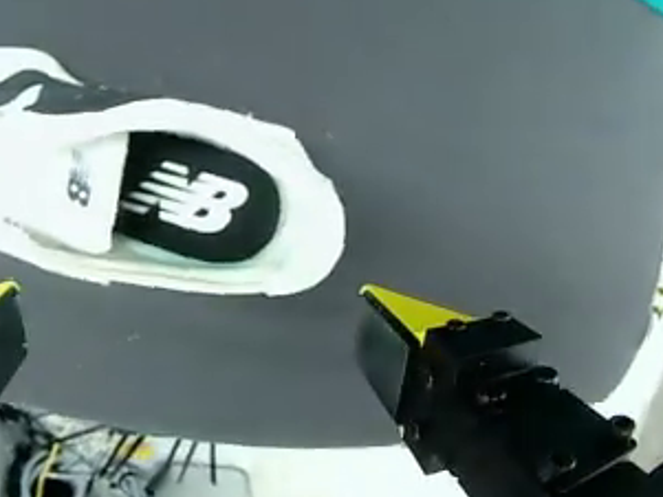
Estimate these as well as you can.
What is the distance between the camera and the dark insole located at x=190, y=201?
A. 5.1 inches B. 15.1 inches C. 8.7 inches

C.

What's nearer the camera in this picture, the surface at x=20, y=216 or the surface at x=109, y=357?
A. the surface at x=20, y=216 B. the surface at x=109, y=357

A.

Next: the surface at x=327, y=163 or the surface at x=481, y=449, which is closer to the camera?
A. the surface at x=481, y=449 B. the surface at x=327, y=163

A.

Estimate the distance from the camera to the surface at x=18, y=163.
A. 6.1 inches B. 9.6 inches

A.

